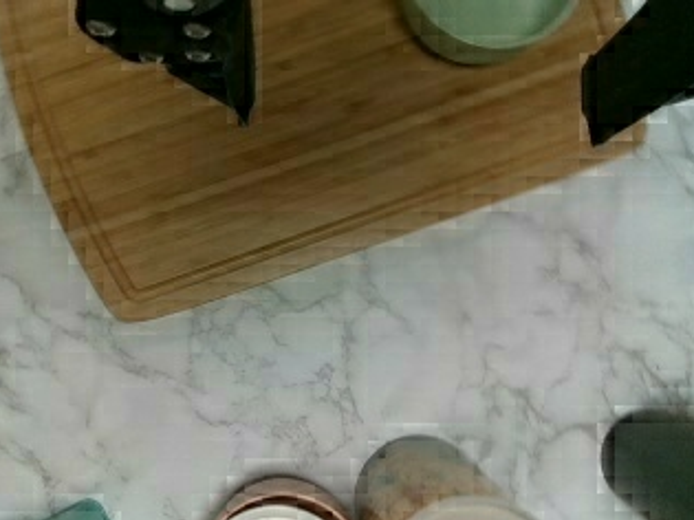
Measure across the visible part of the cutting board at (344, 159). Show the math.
True size ≈ 40.8 cm
Opposite edges: (34, 159), (606, 159)
Size in the image = 606 - 34 = 572 px
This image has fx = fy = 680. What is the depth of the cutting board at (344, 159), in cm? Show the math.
Depth = focal length * true size / size in the image = 680 * 40.8 / 572 = 48.5 cm
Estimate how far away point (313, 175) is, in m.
0.48
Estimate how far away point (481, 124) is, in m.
0.49
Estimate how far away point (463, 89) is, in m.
0.48
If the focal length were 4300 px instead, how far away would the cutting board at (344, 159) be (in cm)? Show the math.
Depth = focal length * true size / size in the image = 4300 * 40.8 / 572 = 306.7 cm
